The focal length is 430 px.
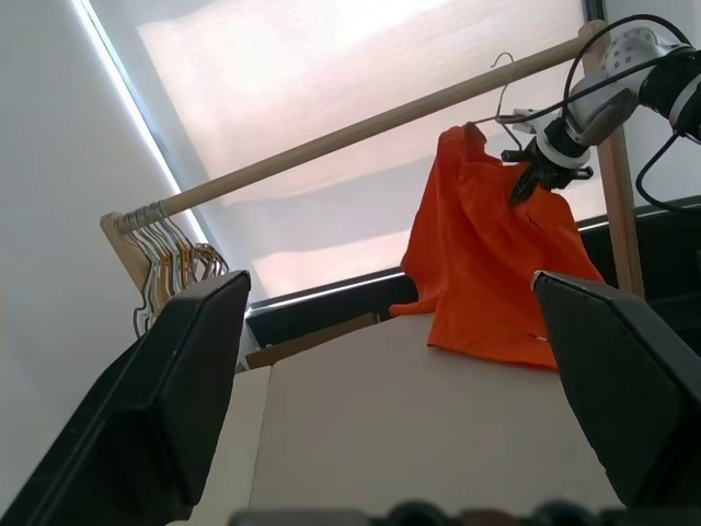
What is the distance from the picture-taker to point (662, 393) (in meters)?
0.064

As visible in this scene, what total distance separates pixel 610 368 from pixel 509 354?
49.2cm

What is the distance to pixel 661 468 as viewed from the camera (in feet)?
0.216

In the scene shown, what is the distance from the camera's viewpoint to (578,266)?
54.1cm

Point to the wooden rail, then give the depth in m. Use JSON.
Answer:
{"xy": [363, 128], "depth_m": 0.671}

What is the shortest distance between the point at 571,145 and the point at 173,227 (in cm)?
57.6

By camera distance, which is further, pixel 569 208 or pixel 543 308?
pixel 569 208

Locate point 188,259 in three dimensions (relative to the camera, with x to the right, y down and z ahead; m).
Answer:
(-0.257, -0.007, 0.691)

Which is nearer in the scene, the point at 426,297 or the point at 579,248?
the point at 579,248

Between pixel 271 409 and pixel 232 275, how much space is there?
0.571 metres

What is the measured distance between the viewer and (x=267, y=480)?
0.498 m

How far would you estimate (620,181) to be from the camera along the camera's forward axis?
24.41 inches

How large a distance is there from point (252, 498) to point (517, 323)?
38.8 cm

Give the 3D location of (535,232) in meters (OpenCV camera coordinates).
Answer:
(0.248, -0.041, 0.568)

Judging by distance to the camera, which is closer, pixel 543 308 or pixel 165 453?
pixel 165 453

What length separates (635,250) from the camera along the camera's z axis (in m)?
0.665

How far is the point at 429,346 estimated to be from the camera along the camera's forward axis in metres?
0.616

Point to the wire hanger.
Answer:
(506, 86)

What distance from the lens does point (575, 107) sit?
458 mm
